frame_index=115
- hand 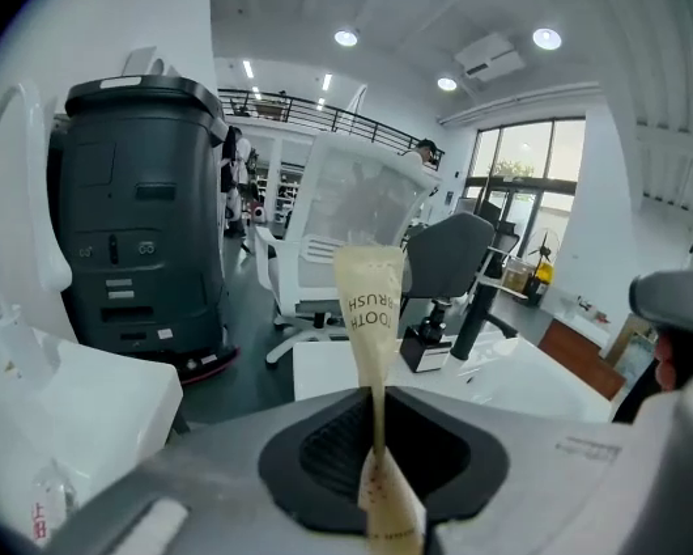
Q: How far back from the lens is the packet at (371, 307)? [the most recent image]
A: 10.9 centimeters.
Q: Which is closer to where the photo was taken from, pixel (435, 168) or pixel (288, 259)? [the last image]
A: Pixel (288, 259).
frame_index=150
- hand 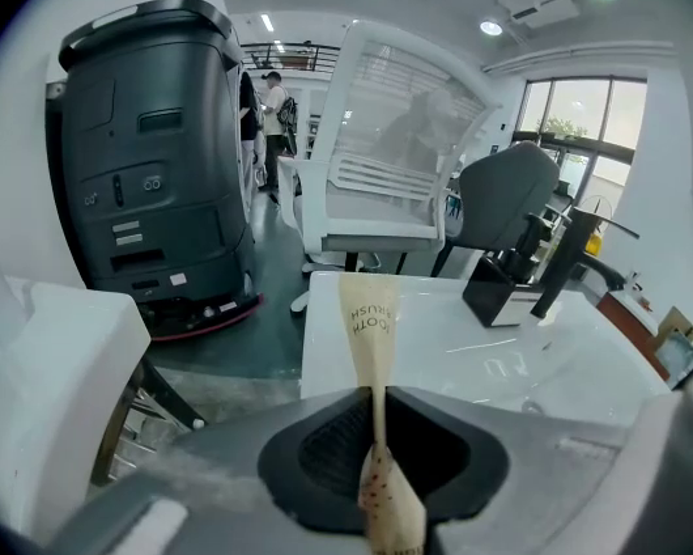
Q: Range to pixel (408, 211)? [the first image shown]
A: 67.7 centimeters.
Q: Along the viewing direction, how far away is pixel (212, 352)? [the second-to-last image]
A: 68.7 centimeters.
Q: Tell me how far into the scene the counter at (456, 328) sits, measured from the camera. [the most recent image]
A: 19.4 centimeters.
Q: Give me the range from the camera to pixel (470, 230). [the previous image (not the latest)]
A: 68.6 centimeters.
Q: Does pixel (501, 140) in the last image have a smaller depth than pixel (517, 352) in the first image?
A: Nope.
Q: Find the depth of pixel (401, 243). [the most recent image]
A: 56.3 centimeters.
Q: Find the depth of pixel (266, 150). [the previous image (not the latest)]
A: 458.5 centimeters.
